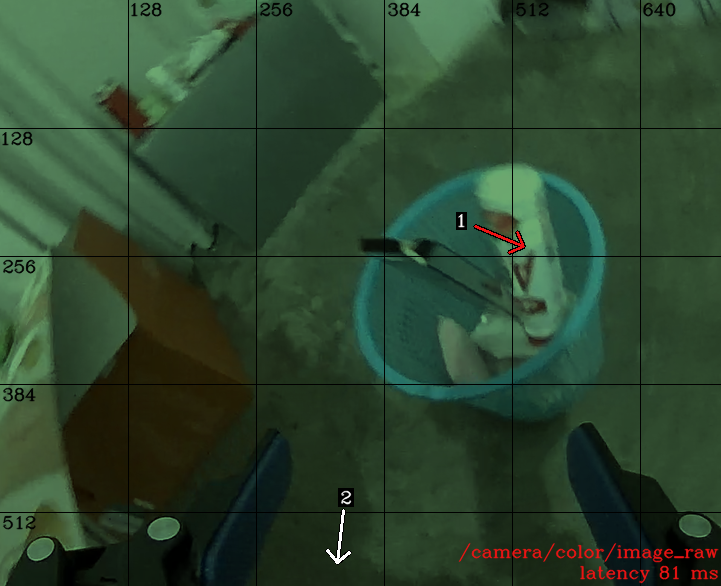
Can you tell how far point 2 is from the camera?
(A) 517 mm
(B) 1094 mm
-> A
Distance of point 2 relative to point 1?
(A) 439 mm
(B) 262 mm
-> A
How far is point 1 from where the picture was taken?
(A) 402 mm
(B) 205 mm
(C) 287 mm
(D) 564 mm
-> A
